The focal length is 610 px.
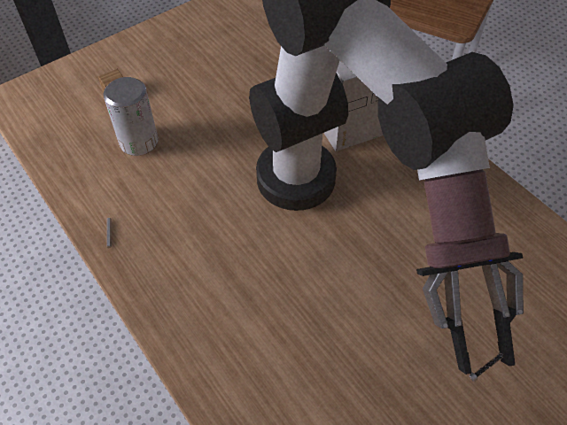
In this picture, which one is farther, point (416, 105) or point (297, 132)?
point (297, 132)

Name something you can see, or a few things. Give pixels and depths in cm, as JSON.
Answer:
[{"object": "can", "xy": [131, 115], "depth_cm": 94.4}]

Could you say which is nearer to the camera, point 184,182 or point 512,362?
point 512,362

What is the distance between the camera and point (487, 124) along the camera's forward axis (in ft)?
2.112

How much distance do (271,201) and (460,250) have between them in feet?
1.232

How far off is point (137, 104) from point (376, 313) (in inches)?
18.70

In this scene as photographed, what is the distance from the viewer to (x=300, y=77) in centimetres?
73.8

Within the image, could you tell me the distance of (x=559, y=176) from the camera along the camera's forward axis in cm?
213.0

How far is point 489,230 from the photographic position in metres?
0.646

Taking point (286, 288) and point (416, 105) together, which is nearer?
point (416, 105)

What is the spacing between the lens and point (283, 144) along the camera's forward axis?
0.826 metres

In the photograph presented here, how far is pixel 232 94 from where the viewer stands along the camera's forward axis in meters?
1.109

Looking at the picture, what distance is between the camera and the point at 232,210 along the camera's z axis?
37.79 inches

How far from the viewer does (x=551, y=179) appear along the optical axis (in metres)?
2.123

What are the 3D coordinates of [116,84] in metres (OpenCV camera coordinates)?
(-0.260, -0.200, 0.948)

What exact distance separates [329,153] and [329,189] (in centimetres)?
6.5

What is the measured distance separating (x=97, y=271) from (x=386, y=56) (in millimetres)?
526

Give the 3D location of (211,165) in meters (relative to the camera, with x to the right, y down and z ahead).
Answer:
(-0.120, -0.079, 1.013)
